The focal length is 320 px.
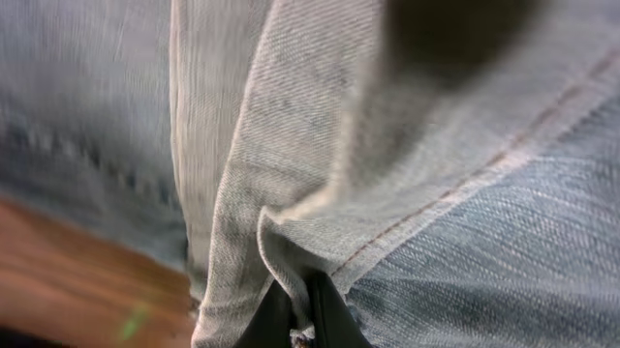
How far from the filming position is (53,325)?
0.954 feet

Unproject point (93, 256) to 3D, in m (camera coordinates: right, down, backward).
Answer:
(-0.144, 0.056, -0.210)

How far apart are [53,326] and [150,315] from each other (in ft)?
0.458

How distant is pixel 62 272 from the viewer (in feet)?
0.764

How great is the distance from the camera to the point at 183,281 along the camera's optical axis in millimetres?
198

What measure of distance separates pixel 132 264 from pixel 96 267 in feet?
0.120

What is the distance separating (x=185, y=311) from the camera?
21.6 centimetres

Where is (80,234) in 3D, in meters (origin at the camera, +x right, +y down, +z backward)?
(-0.145, 0.039, -0.200)

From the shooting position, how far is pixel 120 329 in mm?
259

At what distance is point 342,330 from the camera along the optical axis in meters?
0.061

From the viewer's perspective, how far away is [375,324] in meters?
0.134

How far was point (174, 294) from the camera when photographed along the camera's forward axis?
208mm

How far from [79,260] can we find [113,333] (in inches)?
3.61
